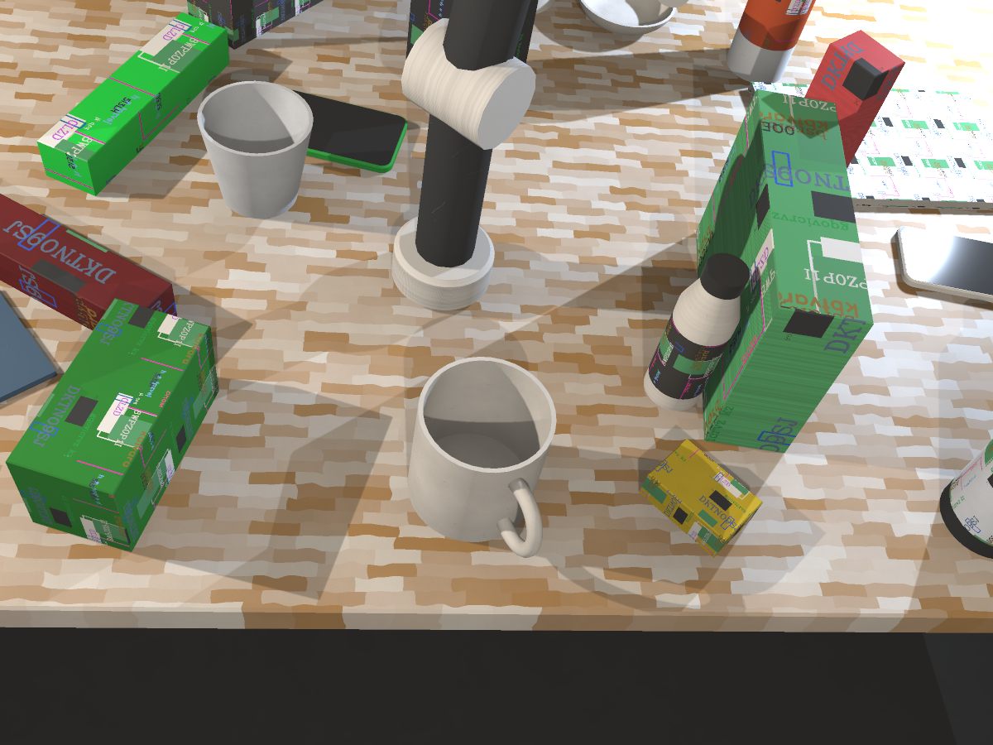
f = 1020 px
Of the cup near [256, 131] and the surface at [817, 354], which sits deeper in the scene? The cup near [256, 131].
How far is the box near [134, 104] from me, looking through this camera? Estimated at 828 mm.
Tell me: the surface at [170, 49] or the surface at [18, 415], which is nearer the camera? The surface at [18, 415] is nearer the lens.
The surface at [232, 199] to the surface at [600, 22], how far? The distance is about 431 mm.
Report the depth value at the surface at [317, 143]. Looks like 874 mm.
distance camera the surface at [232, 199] Close to 811 mm.
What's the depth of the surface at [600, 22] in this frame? Around 1019 mm.
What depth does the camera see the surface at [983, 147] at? It's 1002 mm away.
